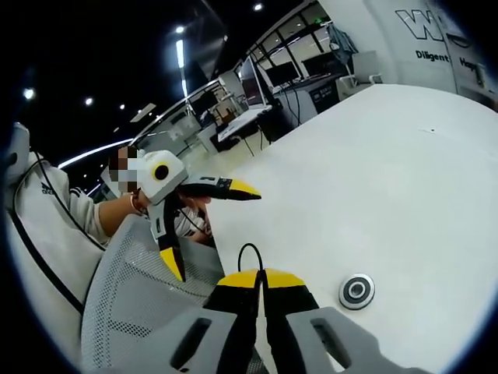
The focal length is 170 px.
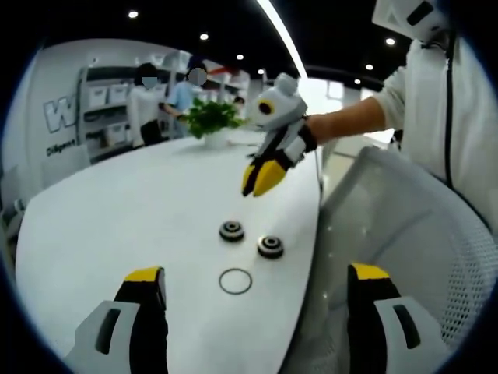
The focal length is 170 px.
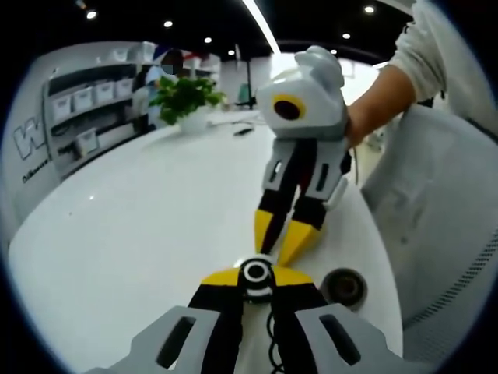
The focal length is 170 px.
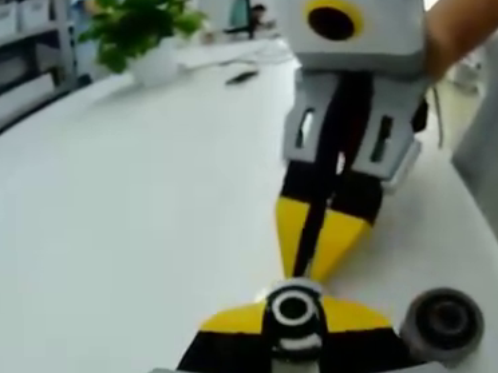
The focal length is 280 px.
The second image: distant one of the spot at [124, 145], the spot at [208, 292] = spot at [124, 145]
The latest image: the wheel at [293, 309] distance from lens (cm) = 12
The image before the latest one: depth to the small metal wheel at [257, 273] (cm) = 12
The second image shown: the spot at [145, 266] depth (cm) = 19
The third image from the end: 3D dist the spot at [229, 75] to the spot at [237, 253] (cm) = 404
